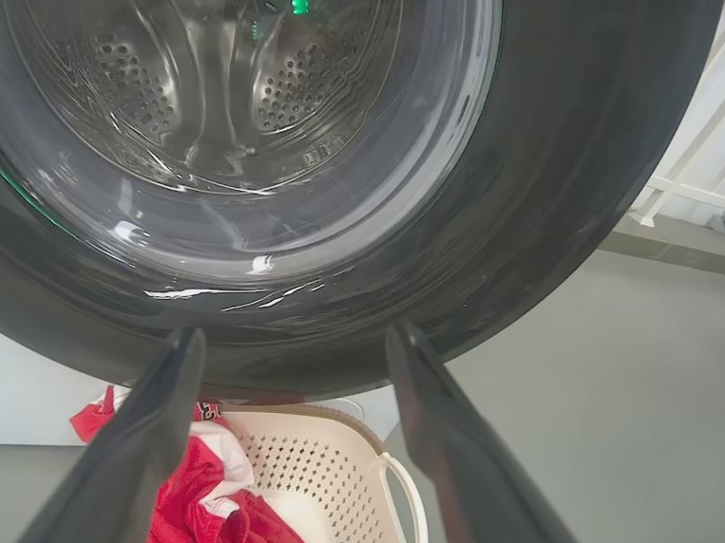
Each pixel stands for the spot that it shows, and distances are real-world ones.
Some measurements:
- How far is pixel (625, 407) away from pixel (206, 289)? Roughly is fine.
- 98cm
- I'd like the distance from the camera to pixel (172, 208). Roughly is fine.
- Maybe 36cm.
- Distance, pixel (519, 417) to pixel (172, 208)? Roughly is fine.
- Around 75cm, point to point.
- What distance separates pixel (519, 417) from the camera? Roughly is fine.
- About 88cm.
